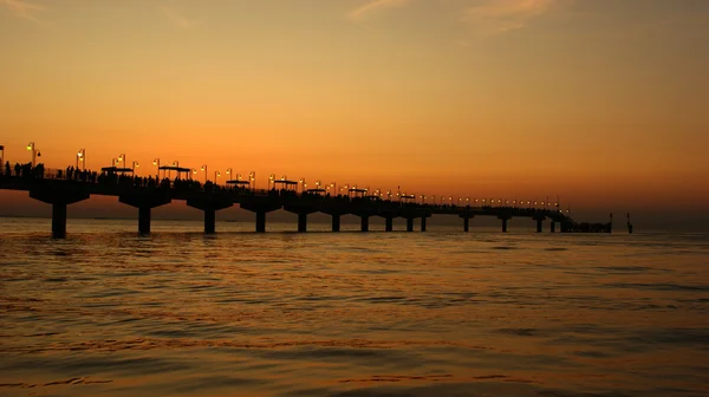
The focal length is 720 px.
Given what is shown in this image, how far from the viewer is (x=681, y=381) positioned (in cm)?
1103

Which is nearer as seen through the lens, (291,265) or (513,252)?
(291,265)

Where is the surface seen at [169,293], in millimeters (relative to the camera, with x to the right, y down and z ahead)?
(-5782, 2974, 22422)

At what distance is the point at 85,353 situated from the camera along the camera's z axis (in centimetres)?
1222

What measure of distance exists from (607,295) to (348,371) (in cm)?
1548

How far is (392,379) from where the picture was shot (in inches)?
423

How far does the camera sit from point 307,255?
159 ft

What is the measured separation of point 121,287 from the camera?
947 inches

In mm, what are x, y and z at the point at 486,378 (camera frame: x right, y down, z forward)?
(1994, 2727, 10852)

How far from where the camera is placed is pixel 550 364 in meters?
12.0

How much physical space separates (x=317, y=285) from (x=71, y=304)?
9.47m

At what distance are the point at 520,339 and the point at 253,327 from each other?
5660 mm

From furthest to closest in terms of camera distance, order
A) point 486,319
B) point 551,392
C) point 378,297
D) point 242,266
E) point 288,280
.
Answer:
point 242,266
point 288,280
point 378,297
point 486,319
point 551,392

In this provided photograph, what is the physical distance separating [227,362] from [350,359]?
206cm

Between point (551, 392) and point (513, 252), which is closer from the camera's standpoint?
point (551, 392)

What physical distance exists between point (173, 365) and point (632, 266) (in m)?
36.3

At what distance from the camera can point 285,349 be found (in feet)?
43.0

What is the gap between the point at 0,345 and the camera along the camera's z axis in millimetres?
12828

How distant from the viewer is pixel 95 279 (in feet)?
87.8

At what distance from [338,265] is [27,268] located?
1550 centimetres

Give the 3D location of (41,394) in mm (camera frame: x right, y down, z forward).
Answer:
(-4174, 2612, 9578)

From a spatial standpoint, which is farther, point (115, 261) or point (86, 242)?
point (86, 242)

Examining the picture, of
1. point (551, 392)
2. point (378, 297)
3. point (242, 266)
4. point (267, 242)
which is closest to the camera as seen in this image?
point (551, 392)
